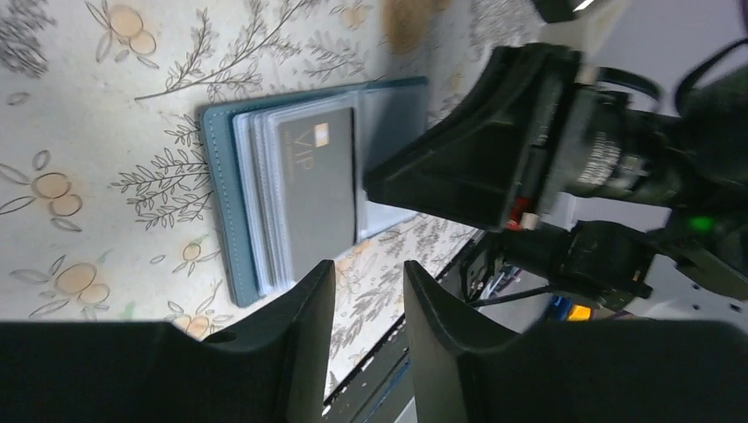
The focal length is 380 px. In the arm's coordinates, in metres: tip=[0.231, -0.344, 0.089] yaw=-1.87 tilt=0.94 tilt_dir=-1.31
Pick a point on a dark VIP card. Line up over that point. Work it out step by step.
Dark VIP card: pixel (315, 137)
Going straight down, the gripper lands at: (280, 221)
Offset right in the picture ≈ 0.025 m
Offset up in the picture ≈ 0.036 m
Picture right, in the arm's axes = (cos(yaw), sin(yaw)) = (cos(-1.87), sin(-1.87)) = (-0.295, -0.956)
Picture up, in the arm's axes = (-sin(yaw), cos(yaw)) = (0.956, -0.295)
Move = offset right * picture right + offset up * picture up = 0.025 * (-0.295, -0.956) + 0.036 * (0.956, -0.295) = (0.027, -0.035) m
Target = tip + move = (0.231, -0.344) + (0.027, -0.035) = (0.258, -0.379) m
Length of the move = sqrt(0.027^2 + (-0.035)^2) = 0.044 m
Lined up before the move (within 0.02 m)? 0.044 >= 0.02, so no
